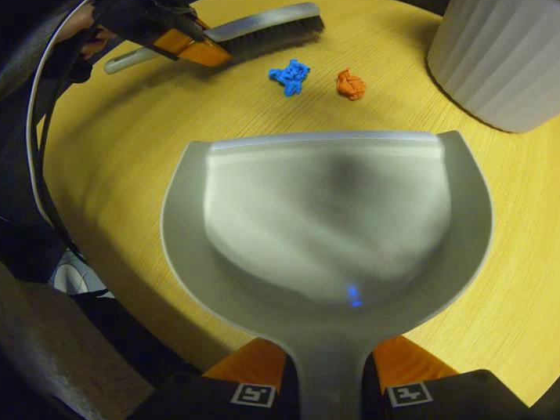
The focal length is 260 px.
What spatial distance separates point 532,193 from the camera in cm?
16.8

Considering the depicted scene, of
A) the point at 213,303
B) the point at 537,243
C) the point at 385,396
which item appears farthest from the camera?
the point at 537,243

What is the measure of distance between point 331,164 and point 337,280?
92mm

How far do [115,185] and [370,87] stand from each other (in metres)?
0.332

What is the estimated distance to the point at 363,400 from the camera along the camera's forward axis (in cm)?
6.5

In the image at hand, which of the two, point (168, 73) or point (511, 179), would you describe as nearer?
point (511, 179)

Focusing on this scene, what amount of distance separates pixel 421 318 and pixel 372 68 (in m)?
0.302

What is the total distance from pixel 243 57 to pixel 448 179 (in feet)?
1.009

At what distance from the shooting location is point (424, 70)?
0.234 meters

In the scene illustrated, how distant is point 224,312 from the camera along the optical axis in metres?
0.125

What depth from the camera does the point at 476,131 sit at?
201 mm

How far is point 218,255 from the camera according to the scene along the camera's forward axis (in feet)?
0.566

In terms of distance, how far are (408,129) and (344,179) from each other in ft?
0.377

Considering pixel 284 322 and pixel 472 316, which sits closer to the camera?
pixel 284 322

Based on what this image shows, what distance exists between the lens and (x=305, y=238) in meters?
0.168

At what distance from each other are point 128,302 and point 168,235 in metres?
0.162

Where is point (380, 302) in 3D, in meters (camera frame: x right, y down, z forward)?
(0.061, 0.067, 0.139)

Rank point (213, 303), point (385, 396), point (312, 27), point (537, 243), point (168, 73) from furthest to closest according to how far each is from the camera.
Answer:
point (168, 73)
point (312, 27)
point (537, 243)
point (213, 303)
point (385, 396)

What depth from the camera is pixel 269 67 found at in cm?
27.2

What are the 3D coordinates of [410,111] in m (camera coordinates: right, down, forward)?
(0.133, -0.121, 0.222)

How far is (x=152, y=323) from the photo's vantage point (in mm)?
213

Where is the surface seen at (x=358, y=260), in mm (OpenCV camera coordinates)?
(51, 38, 157)
